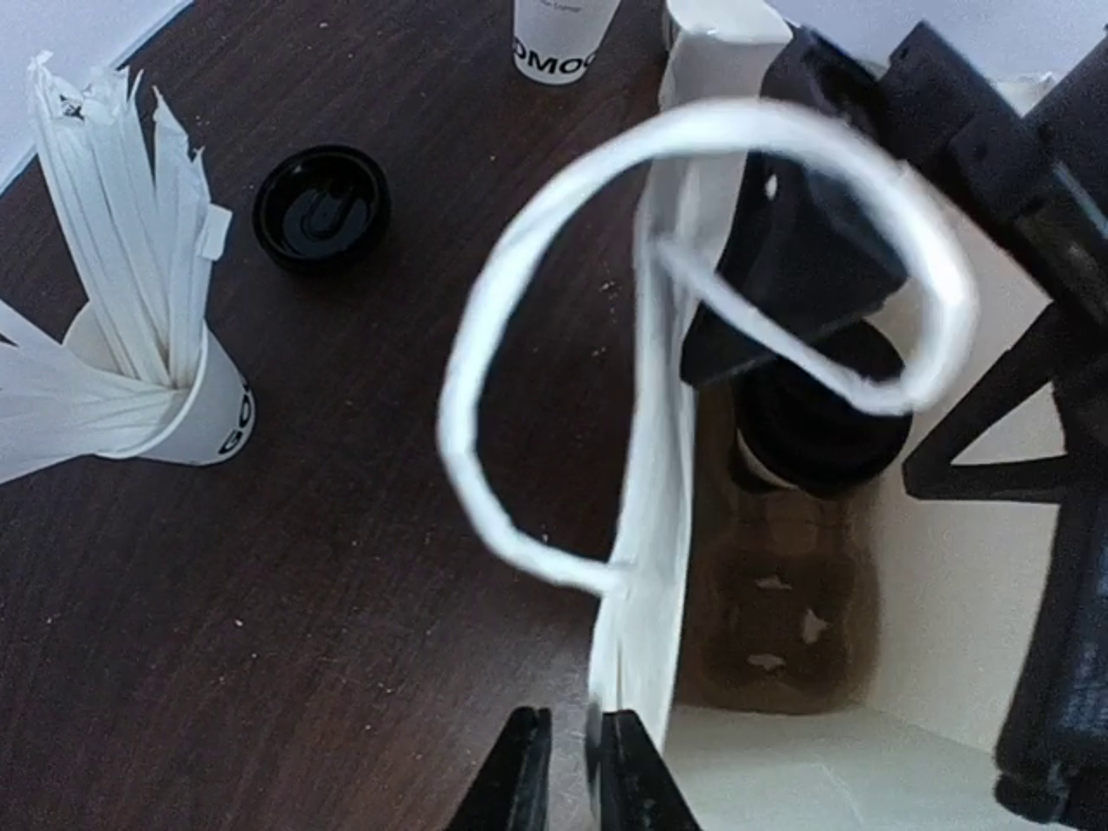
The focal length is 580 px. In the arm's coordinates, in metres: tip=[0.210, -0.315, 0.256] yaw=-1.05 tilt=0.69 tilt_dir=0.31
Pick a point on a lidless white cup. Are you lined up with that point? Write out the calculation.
Lidless white cup: at (560, 33)
Going straight down, the gripper lands at: (501, 622)
Gap right in the image ≈ 0.016 m
Gap up in the image ≈ 0.394 m
Image right, in the arm's axes = (cos(yaw), sin(yaw)) = (cos(-1.05), sin(-1.05)) = (0.498, -0.867)
Image up, in the arm's axes = (-sin(yaw), cos(yaw)) = (0.867, 0.498)
Move = gap right * image right + gap up * image up = 0.016 * (0.498, -0.867) + 0.394 * (0.867, 0.498) = (0.350, 0.182) m
Target = tip + move = (0.210, -0.315) + (0.350, 0.182) = (0.560, -0.133) m
Length of the move = sqrt(0.350^2 + 0.182^2) = 0.394 m
Lined up (within 0.02 m)? 0.394 >= 0.02, so no
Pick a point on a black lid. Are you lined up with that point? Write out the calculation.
Black lid: at (321, 206)
Going straight down, the gripper lands at: (501, 622)
Gap right in the image ≈ -0.133 m
Gap up in the image ≈ 0.254 m
Image right, in the arm's axes = (cos(yaw), sin(yaw)) = (cos(-1.05), sin(-1.05)) = (0.498, -0.867)
Image up, in the arm's axes = (-sin(yaw), cos(yaw)) = (0.867, 0.498)
Move = gap right * image right + gap up * image up = -0.133 * (0.498, -0.867) + 0.254 * (0.867, 0.498) = (0.154, 0.242) m
Target = tip + move = (0.210, -0.315) + (0.154, 0.242) = (0.364, -0.073) m
Length of the move = sqrt(0.154^2 + 0.242^2) = 0.287 m
Lined up (within 0.02 m)? 0.287 >= 0.02, so no
